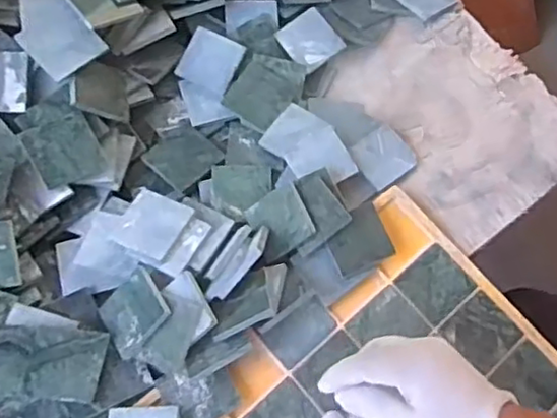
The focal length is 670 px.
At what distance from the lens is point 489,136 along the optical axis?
597 millimetres

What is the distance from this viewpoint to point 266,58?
0.631 meters

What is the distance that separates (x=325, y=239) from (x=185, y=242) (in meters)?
0.112

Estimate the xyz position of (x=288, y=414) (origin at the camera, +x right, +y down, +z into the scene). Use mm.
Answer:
(10, 154, 523)

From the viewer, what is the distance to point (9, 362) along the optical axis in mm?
557

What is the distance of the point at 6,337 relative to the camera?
55.6cm

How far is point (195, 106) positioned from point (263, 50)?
0.268 feet

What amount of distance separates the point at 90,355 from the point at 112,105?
0.209 m

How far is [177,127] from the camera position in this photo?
2.076ft

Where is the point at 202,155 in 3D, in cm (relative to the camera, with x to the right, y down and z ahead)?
(-6.3, -4.9, 61.4)

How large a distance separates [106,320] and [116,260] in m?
0.047

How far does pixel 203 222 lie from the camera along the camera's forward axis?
572mm

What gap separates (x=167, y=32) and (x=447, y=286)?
34.5cm

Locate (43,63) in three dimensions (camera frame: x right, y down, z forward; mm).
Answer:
(-186, -120, 587)

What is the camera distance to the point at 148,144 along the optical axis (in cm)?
63.6

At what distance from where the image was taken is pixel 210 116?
0.623 meters

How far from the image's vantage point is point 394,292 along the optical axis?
53.9 centimetres

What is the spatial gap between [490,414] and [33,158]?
16.04 inches
